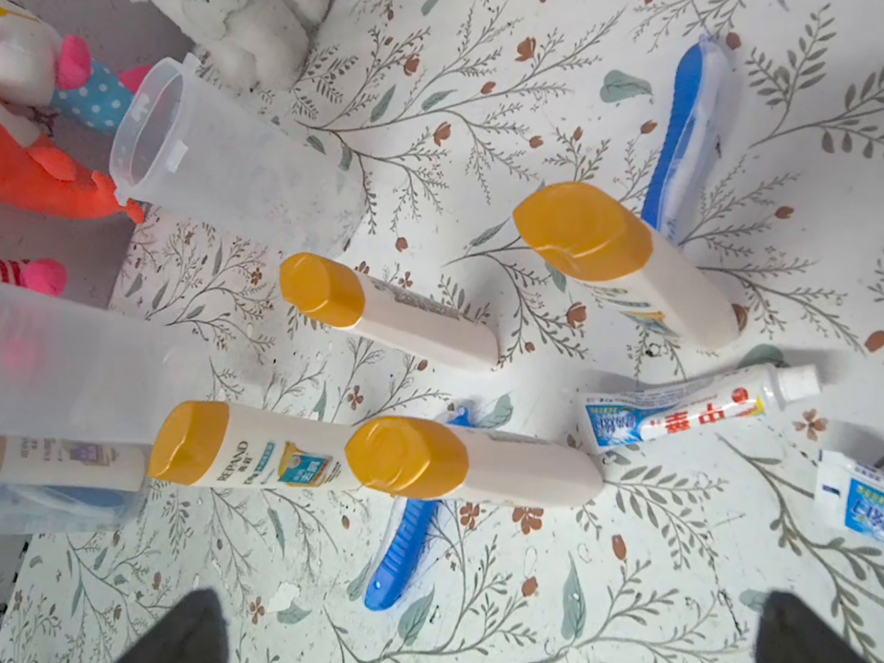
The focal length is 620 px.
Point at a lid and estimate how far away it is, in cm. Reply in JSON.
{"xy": [582, 230], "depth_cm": 18.2}
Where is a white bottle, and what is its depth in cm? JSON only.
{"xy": [335, 295], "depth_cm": 24.9}
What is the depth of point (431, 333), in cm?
29.6
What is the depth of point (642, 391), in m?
0.284
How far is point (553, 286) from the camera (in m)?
0.330
